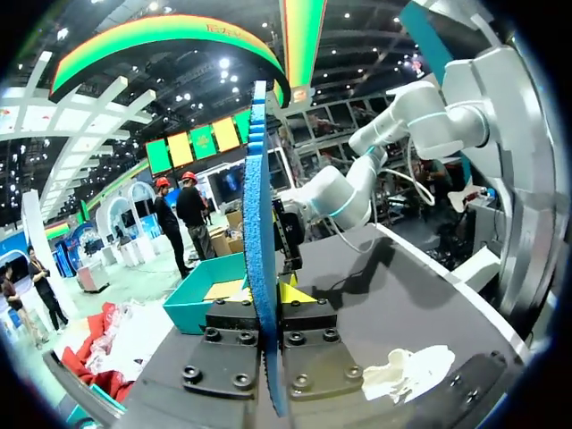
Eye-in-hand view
Prompt: Work out how far the insole @ (261, 232) is from the camera's viewpoint. I need it in feet. Digits only.
Response: 0.2

Prompt: Which lies at a shorter distance from the camera: the surface at (352, 341) or the surface at (156, 233)?
Response: surface at (352, 341)

Prompt: Say the depth of the surface at (318, 87). I need it in feet. Digits only.
Response: 17.8

